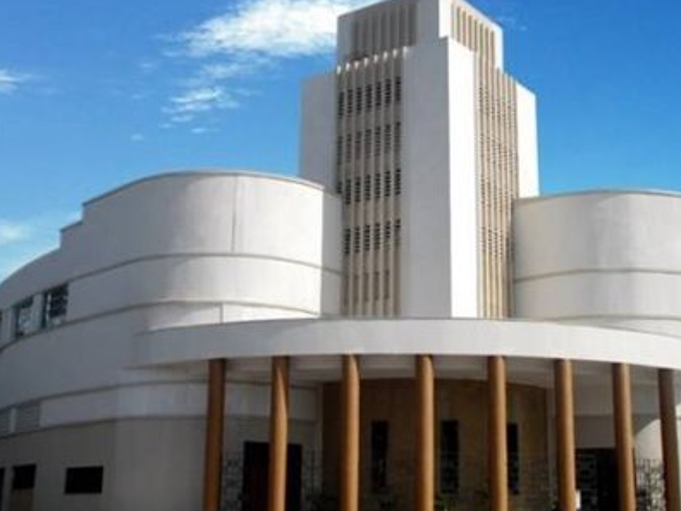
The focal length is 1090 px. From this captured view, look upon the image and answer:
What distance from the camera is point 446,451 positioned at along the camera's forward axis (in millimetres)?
35338

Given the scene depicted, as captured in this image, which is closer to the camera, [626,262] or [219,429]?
[219,429]

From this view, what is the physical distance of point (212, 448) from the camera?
108 feet

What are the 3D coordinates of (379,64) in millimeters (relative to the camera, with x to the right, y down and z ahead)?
(1495, -7377, 41819)

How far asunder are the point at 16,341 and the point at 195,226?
38.4 feet

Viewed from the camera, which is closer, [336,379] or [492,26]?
[336,379]

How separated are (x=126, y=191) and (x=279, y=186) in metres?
5.58

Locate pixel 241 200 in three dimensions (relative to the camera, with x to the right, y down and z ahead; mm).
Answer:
(-3390, -1891, 37332)

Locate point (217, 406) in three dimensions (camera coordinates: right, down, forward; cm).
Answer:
(-370, 455, 3292)

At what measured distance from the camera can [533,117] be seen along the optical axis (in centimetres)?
4462

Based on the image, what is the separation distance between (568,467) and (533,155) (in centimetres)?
1626

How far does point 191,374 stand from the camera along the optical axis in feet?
117

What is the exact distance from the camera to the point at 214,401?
33047 mm

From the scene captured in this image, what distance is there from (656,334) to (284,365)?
38.6 ft

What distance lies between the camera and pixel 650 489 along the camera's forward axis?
3628cm

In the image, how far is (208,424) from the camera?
109 feet

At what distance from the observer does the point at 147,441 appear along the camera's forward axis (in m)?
35.4

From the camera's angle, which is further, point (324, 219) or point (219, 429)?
point (324, 219)

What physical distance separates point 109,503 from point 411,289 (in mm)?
12359

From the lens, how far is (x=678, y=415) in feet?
125

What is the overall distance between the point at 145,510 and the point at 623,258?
1877 centimetres
